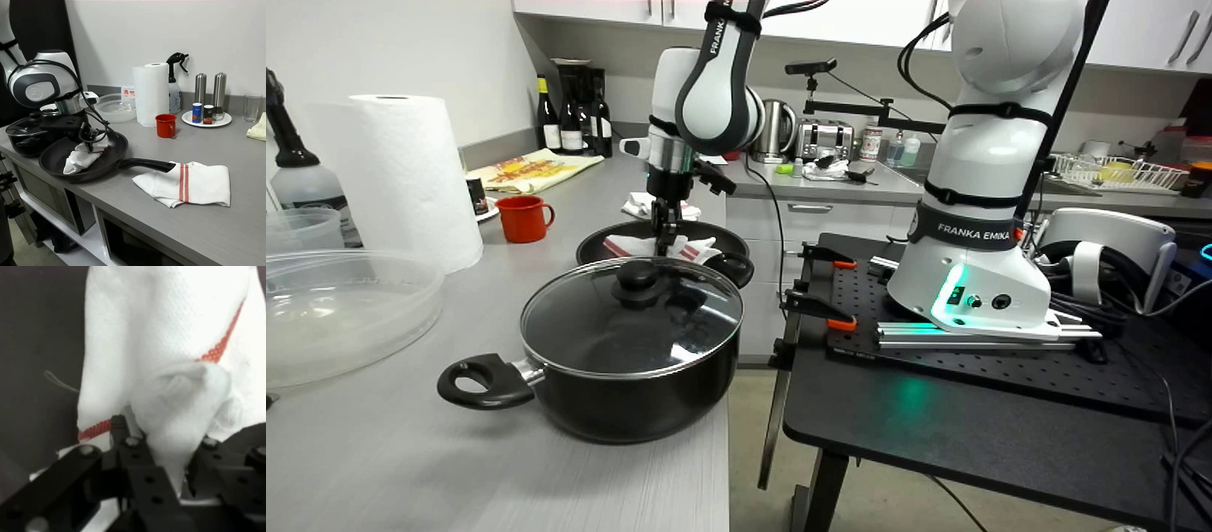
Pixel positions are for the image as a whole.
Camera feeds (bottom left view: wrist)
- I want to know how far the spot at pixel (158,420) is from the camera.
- Around 5.4 in.
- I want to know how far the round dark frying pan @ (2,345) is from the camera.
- Around 6.9 in.
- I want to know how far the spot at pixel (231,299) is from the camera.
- Around 5.5 in.
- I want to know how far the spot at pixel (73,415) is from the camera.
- Around 7.8 in.
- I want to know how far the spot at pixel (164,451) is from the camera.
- Around 5.2 in.
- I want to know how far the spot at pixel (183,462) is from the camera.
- Around 5.3 in.
